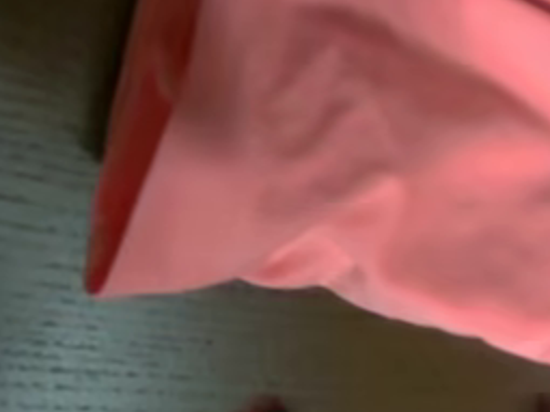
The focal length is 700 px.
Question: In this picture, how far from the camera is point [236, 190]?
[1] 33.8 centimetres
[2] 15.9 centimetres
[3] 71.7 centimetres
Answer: [2]

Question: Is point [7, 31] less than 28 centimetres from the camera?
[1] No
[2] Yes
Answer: [2]

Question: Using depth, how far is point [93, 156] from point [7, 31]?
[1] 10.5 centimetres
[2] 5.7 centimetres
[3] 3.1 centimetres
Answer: [3]

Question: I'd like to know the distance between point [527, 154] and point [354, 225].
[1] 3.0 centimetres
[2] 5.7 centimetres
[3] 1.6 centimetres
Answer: [2]

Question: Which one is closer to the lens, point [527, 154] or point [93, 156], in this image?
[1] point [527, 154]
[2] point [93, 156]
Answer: [2]

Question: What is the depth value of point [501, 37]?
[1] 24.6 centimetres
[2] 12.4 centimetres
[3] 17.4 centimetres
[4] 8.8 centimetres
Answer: [3]

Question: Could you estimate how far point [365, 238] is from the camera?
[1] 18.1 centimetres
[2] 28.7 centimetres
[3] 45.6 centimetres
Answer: [1]

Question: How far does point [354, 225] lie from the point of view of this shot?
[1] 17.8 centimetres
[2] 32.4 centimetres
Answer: [1]

